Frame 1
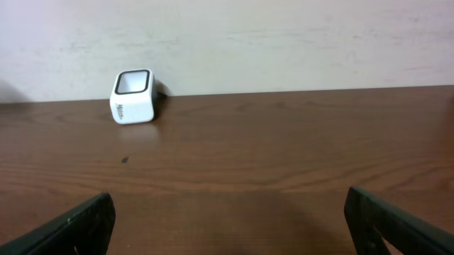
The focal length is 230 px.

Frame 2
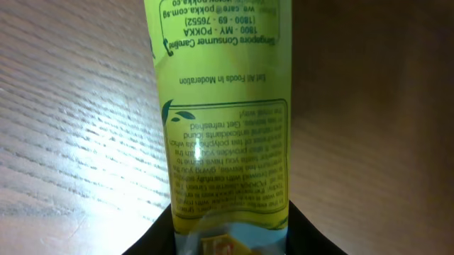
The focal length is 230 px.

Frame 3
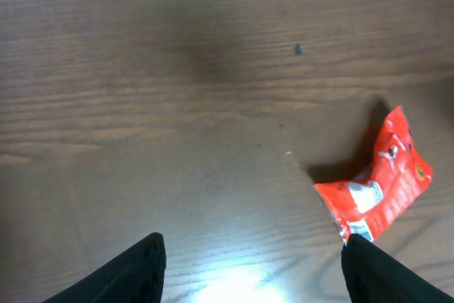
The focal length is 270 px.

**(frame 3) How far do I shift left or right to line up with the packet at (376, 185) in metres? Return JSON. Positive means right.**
{"right_m": 0.140}

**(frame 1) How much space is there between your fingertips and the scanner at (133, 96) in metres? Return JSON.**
{"estimate_m": 0.441}

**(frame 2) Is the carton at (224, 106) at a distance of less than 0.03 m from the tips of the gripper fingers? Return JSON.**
{"estimate": false}

